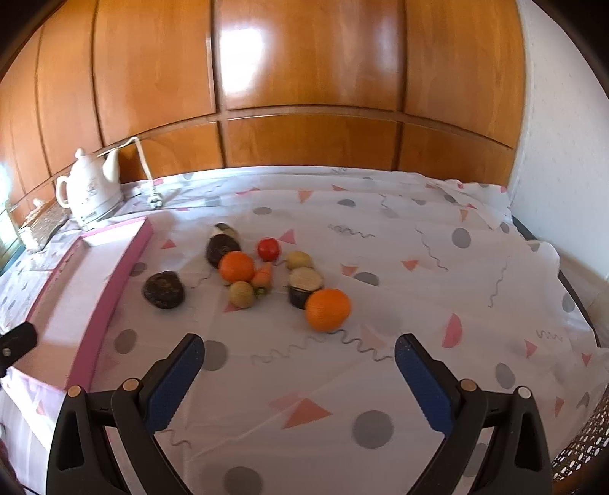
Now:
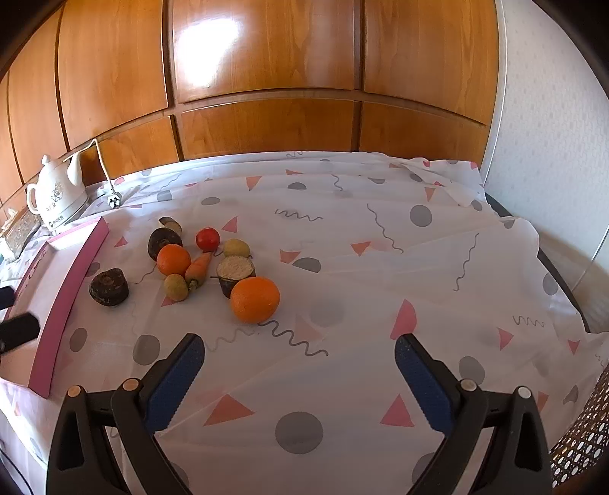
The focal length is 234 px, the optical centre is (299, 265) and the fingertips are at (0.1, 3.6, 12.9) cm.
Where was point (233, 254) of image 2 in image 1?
[300, 265]
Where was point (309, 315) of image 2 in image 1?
[372, 325]
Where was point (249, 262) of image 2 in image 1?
[318, 274]
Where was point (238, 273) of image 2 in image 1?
[311, 285]
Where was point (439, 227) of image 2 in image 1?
[477, 249]
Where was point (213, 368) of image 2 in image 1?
[286, 373]
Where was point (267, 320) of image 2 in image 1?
[336, 329]
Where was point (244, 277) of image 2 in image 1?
[317, 288]
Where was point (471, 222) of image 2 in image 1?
[503, 246]
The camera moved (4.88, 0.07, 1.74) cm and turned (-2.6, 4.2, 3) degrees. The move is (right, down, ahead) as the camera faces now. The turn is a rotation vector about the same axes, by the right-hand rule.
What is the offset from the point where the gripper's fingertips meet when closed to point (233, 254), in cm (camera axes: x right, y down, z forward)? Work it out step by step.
Same point in image 1: (300, 265)
Lens distortion: small
Corrected for the turn = (300, 265) rotated by (2.6, -4.2, -3) degrees = (283, 255)
Parallax in x = 283 - 233 = 50 px
Pixels from centre = 283 - 299 = -16 px
Depth = (focal length × move right - pixels from centre × move ahead) / parallax = (234 × 4.88 - (-16) × 1.74) / 50 = (1141.92 - (-27.84)) / 50 = 1169.76 / 50 = 23.4 cm
Right of the camera ≈ -6.8 cm
Down from the camera ≈ -1.2 cm
Offset = (right, down, depth) - fingertips = (-6.8, -1.2, 23.4) - (0.1, 3.6, 12.9) = (-6.9, -4.8, 10.5) cm
Would closing now pinch that exact spot? no
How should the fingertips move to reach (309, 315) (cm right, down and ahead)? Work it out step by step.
Same point in image 1: (372, 325)
Lens distortion: too large to triangulate
Depth by eye ≈ 19.7 cm
Right of the camera = (x - centre x) × depth / focal length = (309 - 299) × 19.7 / 234 = 0.8 cm
Down from the camera = (y - centre y) × depth / focal length = (315 - 265) × 19.7 / 234 = 4.2 cm
Offset = (right, down, depth) - fingertips = (0.8, 4.2, 19.7) - (0.1, 3.6, 12.9) = (0.7, 0.6, 6.8) cm
Would closing now pinch that exact spot? no
